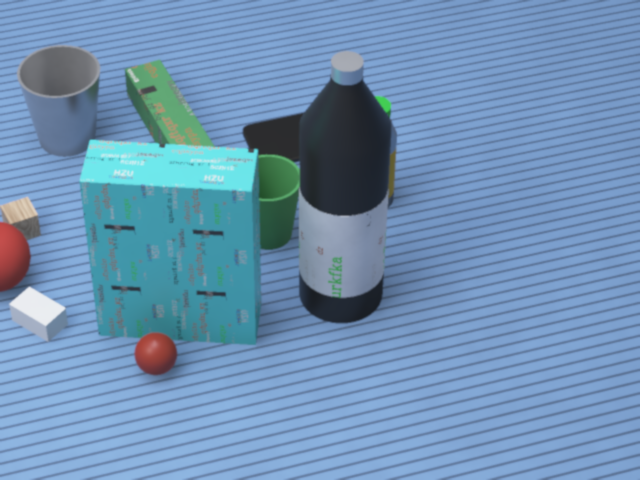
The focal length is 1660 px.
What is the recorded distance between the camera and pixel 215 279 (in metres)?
1.63

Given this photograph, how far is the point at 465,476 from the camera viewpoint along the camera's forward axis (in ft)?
5.18

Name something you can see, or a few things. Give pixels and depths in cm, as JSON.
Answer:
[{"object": "box", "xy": [173, 240], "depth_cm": 159.3}]

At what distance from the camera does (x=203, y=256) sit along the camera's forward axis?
5.270ft

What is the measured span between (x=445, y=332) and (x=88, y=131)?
1.568 ft

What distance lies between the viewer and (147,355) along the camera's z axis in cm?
163.6

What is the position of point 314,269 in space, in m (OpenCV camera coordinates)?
(-0.006, 0.030, 1.674)

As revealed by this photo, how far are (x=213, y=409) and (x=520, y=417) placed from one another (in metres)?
0.30

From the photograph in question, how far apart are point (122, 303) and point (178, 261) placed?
89 mm

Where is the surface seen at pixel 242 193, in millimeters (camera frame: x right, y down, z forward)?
(-72, -43, 1543)

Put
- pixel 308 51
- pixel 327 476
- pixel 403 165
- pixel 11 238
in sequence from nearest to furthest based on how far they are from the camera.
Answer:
pixel 327 476
pixel 11 238
pixel 403 165
pixel 308 51

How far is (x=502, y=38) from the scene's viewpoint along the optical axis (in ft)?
6.73

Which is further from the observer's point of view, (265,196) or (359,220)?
(265,196)

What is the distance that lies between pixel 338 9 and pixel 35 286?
579 millimetres

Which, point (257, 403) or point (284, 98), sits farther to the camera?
point (284, 98)

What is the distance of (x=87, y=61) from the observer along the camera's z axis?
1873 mm

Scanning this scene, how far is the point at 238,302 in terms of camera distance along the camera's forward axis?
1649mm

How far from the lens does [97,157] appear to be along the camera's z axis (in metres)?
1.57
